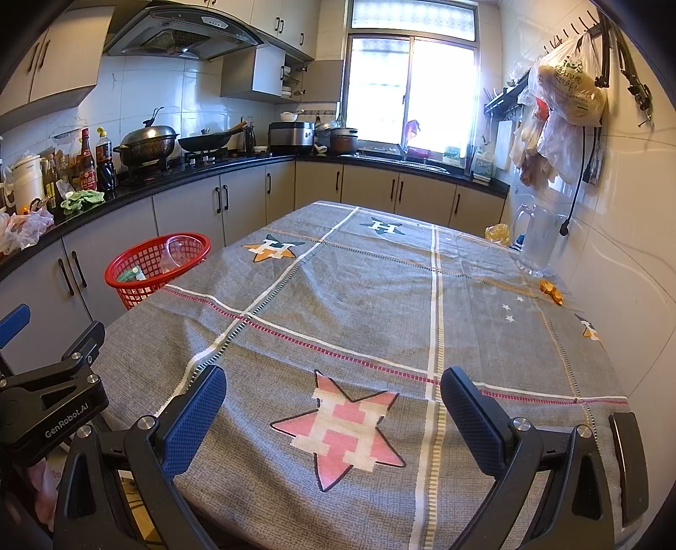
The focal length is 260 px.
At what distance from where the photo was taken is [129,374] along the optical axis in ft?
0.599

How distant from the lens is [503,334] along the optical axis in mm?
285

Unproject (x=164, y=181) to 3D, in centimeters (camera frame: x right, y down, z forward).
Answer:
(-64.0, -41.9, 76.6)

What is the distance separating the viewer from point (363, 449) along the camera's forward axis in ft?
0.534

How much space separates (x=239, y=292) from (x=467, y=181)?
1.546 meters

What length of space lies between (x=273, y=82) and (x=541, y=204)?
1858 mm

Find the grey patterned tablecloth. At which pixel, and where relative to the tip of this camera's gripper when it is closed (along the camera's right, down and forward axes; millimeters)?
[359, 305], offset (31, -21, 186)

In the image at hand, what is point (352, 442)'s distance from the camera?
0.167m

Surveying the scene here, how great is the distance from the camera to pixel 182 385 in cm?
18.6

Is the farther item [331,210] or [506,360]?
[331,210]

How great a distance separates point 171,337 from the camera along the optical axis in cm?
23.0

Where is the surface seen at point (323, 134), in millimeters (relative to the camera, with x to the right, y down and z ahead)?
(-78, -1281, 1833)

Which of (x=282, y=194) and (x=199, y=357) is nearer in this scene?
(x=199, y=357)

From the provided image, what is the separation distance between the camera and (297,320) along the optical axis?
28.0 cm

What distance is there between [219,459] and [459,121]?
2357 mm

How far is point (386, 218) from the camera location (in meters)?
0.628

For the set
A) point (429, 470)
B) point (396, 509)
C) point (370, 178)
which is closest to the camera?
point (396, 509)

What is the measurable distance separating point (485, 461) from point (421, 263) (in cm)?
40.3
